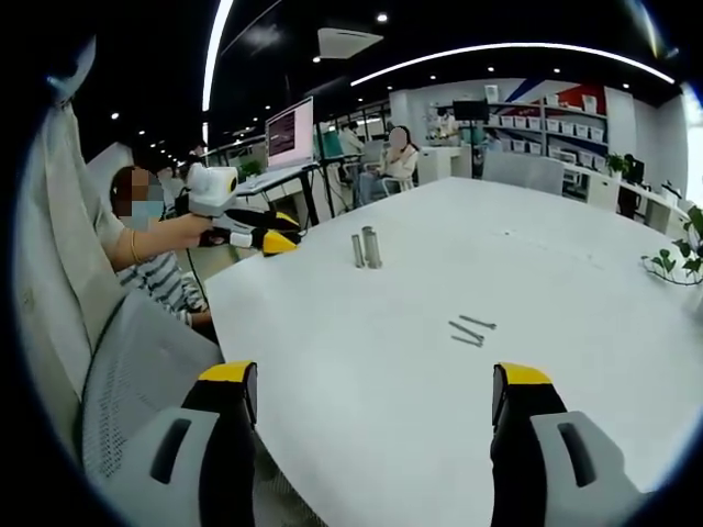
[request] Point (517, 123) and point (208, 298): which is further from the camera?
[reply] point (517, 123)
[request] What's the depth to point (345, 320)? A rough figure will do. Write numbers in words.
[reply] three hundred twenty millimetres
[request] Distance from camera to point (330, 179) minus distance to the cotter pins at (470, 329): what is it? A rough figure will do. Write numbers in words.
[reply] one thousand nine hundred forty-two millimetres
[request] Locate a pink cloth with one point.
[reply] not in the image
